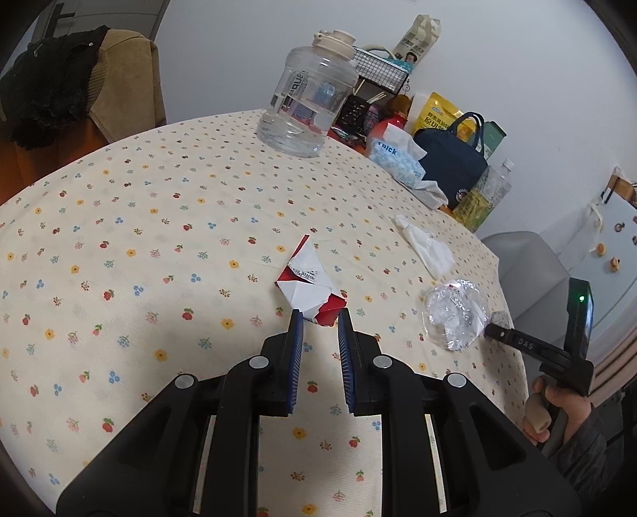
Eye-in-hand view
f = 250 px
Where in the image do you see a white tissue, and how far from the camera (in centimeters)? (x=428, y=247), 30.5 centimetres
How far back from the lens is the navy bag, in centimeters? About 55.9 centimetres from the camera.
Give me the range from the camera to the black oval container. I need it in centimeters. I don't see the black oval container anywhere in the frame.
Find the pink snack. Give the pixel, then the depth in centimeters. I don't see a pink snack.
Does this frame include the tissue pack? yes
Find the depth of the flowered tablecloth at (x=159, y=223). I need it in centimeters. I'd estimate 16.7 centimetres.
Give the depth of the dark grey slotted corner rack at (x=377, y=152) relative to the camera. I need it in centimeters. I don't see any dark grey slotted corner rack in this image.
